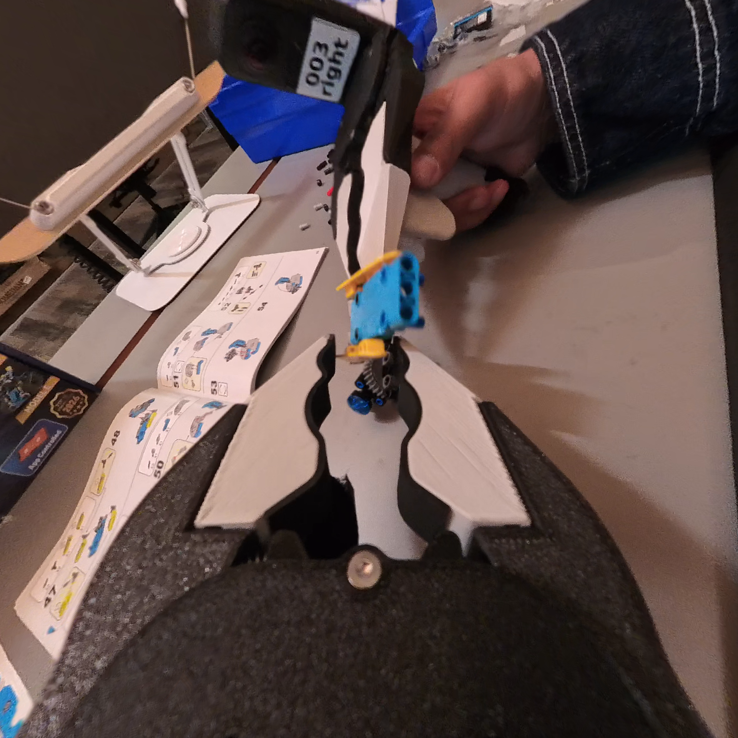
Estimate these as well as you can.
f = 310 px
Does the spot at pixel x=198, y=409 lie farther from the camera than the spot at pixel x=519, y=129? Return JSON.
Answer: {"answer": true}
Which is the more distant of the spot at pixel x=567, y=232 and the spot at pixel x=678, y=648? Return JSON.
Answer: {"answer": "spot at pixel x=567, y=232"}
Estimate how far from the lens the spot at pixel x=117, y=203 is. I need it in cm. Return JSON.
Answer: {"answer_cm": 195.1}
I want the one farther from the camera, the spot at pixel x=685, y=171 or the spot at pixel x=66, y=248. Return JSON.
Answer: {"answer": "spot at pixel x=66, y=248"}
What's the 3D distance the spot at pixel x=519, y=129 to the spot at pixel x=678, y=648 in cm? Return JSON.
Answer: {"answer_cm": 27.0}
Now find how far the spot at pixel x=567, y=232 is from the spot at pixel x=117, y=203. I need it in cm. Return JSON.
Answer: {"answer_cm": 261.8}
Could you tell me how far apart the spot at pixel x=198, y=409 and the spot at pixel x=685, y=171 really are in cm? Return JSON.
Answer: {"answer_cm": 39.2}
